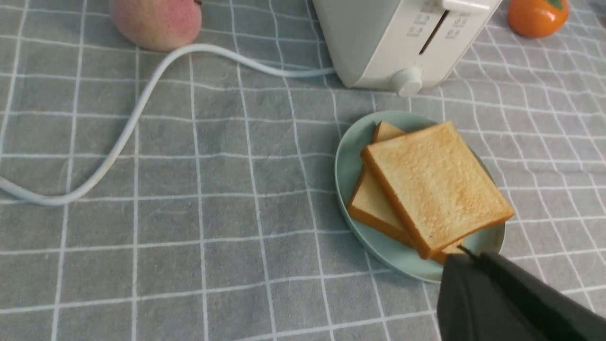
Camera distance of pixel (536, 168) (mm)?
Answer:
528 millimeters
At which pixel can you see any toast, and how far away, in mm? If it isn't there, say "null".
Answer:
(433, 182), 391 millimeters
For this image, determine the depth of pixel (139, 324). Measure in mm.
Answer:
289 millimeters
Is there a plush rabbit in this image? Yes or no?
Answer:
no
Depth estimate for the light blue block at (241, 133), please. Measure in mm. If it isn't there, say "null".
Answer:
null
